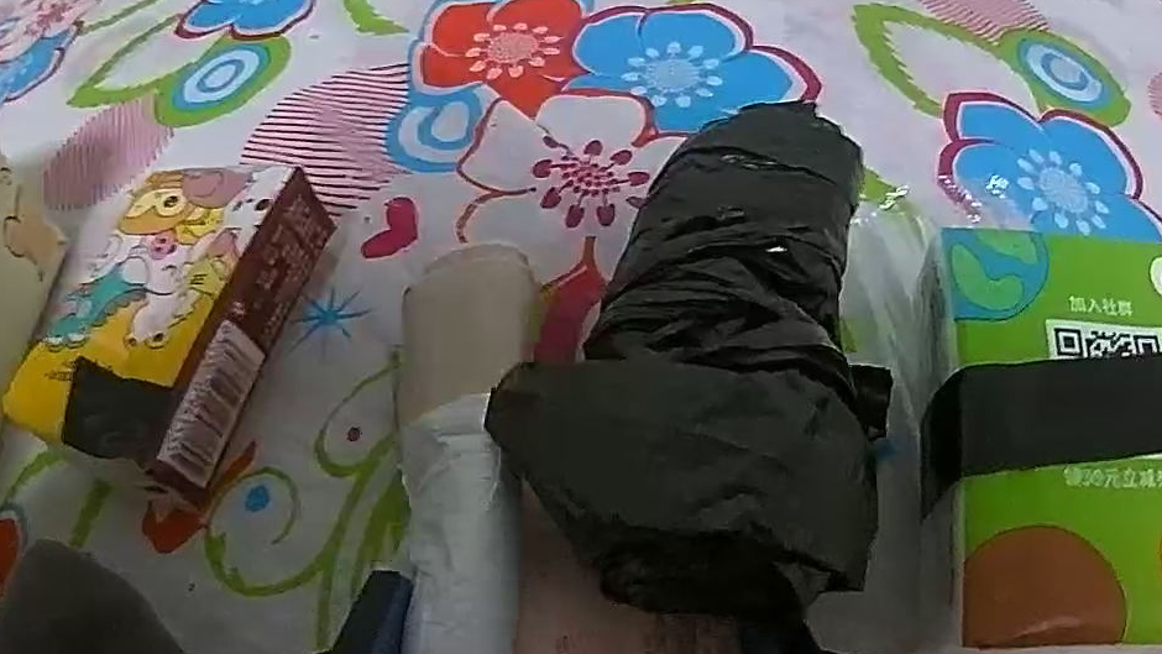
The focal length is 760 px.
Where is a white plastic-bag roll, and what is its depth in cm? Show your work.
Location: (466, 318)
Endpoints: (408, 532), (517, 538)
Size in pixels = sqrt((517 - 408)^2 + (538 - 532)^2) = 109 px
Real size ≈ 1.7 cm
Depth = focal length * real size / size in pixels = 760 * 1.7 / 109 = 11.9 cm
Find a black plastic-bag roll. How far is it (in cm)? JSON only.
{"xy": [700, 458], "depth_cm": 9.7}
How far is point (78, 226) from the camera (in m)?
0.19
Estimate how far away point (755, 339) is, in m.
0.11
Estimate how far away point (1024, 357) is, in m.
0.11
